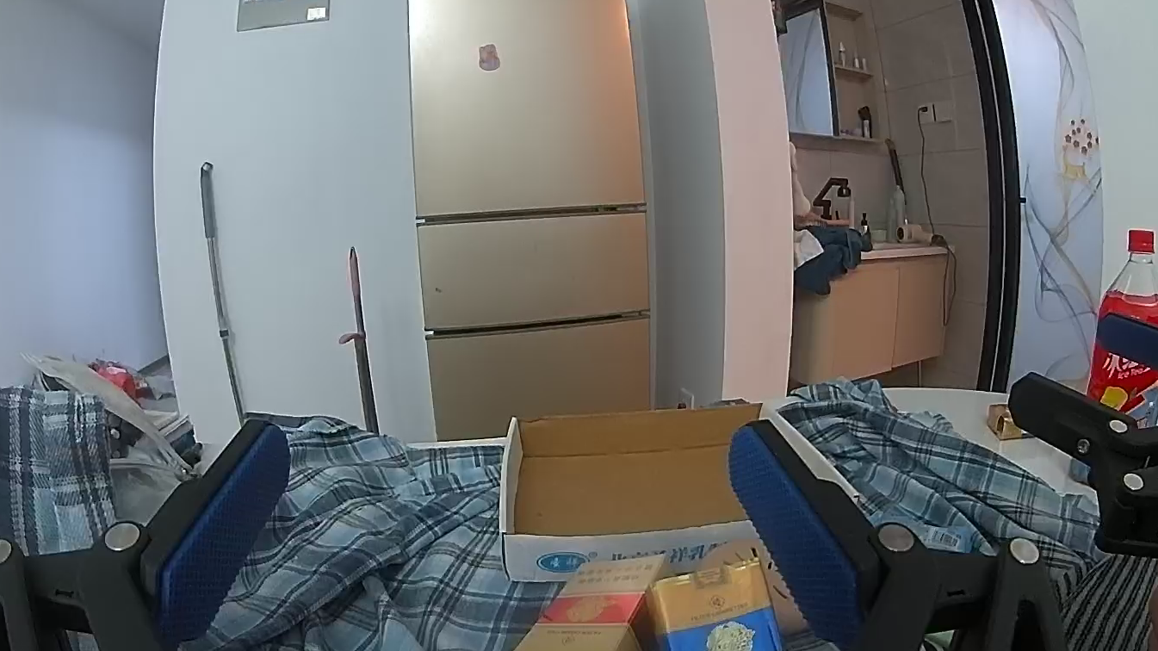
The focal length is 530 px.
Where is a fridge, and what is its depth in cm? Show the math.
Pixel: (523, 78)
Edge pixels: (415, 167), (640, 157)
Apparent size = sqrt((640 - 415)^2 + (167 - 157)^2) = 225 px
Actual size ≈ 51.7 cm
Distance = focal length * actual size / apparent size = 530 * 51.7 / 225 = 121.8 cm
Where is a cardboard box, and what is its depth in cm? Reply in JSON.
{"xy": [590, 635], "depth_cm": 20.4}
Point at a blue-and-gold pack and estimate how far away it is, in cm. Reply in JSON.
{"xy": [719, 646], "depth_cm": 17.5}
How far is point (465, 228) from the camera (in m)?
1.15
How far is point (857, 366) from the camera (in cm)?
143.6
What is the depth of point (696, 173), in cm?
145.6
